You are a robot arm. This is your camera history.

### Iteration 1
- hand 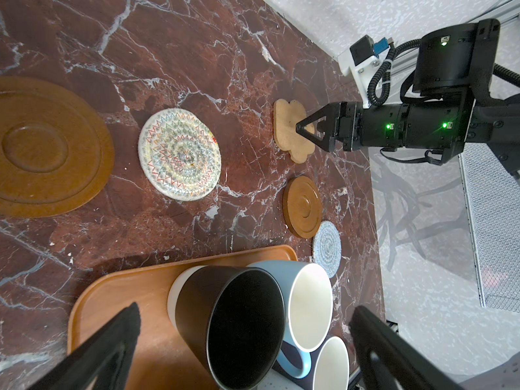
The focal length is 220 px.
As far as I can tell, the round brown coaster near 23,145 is 16.4 cm from the camera.
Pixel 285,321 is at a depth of 21.3 cm.
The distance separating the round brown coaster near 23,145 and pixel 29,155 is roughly 0.8 cm.

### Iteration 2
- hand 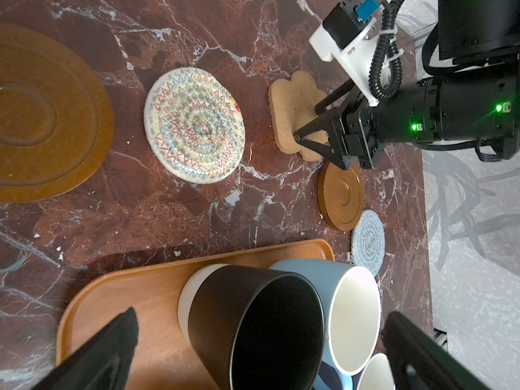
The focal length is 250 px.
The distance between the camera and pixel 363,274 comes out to 24.7 cm.
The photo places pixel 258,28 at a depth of 30.7 cm.

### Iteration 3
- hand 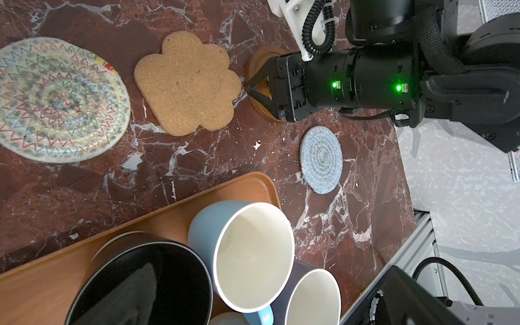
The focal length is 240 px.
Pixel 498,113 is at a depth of 14.2 cm.
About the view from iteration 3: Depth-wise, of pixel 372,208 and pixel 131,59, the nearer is pixel 131,59.
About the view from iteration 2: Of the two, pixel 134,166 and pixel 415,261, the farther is pixel 415,261.

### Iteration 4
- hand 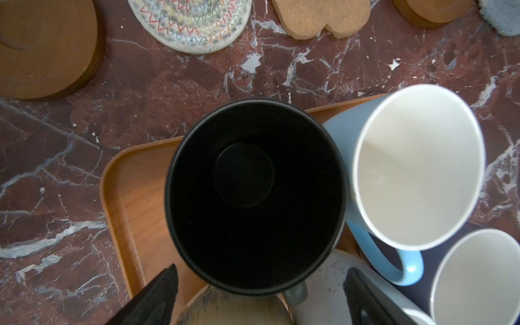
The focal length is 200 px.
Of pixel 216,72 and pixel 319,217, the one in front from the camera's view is pixel 319,217.

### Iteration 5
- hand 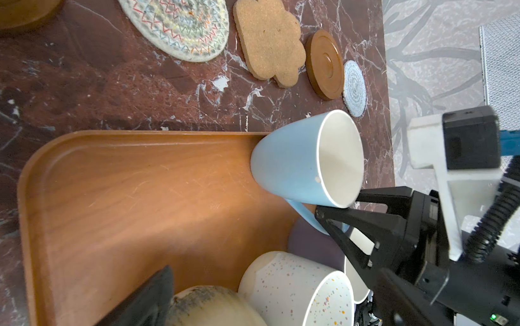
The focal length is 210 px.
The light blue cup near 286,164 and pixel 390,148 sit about 53.3 cm from each other.
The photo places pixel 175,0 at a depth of 19.8 cm.

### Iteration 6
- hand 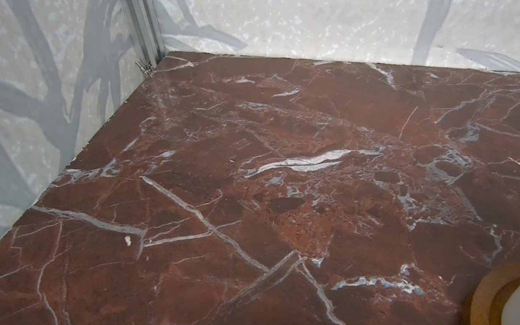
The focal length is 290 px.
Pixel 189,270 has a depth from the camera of 18.9 cm.
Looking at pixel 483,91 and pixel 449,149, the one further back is pixel 483,91.
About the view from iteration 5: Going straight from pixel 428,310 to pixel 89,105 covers 21.8 cm.
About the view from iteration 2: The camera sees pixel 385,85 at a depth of 24.1 cm.
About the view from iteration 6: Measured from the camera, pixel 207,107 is 32.7 cm away.
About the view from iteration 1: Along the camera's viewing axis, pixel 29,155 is 16.6 cm out.
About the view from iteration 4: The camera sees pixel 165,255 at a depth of 18.5 cm.
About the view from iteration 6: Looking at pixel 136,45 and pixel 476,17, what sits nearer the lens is pixel 476,17.
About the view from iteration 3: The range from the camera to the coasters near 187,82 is 28.5 cm.
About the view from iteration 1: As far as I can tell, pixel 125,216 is 21.7 cm from the camera.
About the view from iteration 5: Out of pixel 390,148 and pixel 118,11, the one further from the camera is pixel 390,148.
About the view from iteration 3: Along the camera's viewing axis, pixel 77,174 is 23.2 cm out.
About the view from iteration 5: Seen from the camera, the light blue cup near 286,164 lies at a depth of 19.1 cm.
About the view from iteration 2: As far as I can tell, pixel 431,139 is 23.8 cm from the camera.
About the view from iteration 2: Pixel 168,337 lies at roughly 22.9 cm from the camera.
